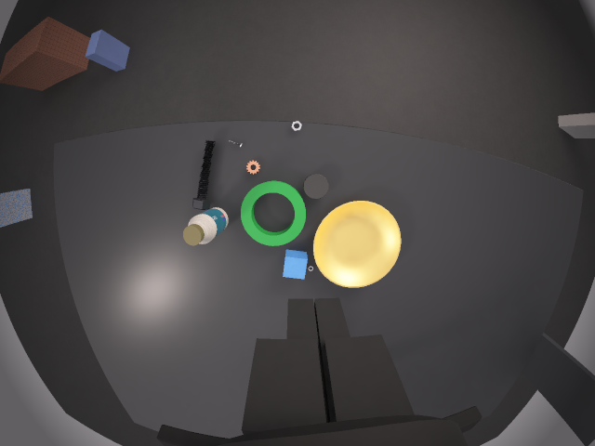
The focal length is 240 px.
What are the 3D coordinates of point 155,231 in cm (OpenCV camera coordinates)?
(-29.7, 1.9, 44.5)

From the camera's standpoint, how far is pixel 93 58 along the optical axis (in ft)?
2.56

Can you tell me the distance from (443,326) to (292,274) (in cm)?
43.3

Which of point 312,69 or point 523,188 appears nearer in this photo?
point 523,188

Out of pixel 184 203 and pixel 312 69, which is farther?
pixel 312 69

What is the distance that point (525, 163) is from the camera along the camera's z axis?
117.8 centimetres

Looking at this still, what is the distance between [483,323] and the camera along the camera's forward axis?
0.51 meters

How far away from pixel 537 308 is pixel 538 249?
264 mm

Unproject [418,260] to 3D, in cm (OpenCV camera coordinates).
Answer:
(25.7, 8.0, 46.1)

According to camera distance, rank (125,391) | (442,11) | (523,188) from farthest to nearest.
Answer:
(442,11) > (125,391) > (523,188)

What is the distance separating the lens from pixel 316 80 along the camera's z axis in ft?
3.62

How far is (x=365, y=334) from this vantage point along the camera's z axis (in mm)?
499

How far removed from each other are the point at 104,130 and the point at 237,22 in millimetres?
1068

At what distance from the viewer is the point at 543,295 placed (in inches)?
19.81

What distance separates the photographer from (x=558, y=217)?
44.3cm

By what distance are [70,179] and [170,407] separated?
0.78 metres

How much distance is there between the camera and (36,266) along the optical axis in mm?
1347

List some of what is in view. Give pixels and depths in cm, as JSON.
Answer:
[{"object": "bowl", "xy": [357, 243], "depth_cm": 44.7}, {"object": "block", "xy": [295, 264], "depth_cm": 41.8}, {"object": "cylinder", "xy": [315, 186], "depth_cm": 40.6}, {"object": "bolt", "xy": [204, 178], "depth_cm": 40.1}, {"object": "bottle", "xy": [205, 227], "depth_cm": 34.5}, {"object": "gear", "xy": [257, 167], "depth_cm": 41.1}]
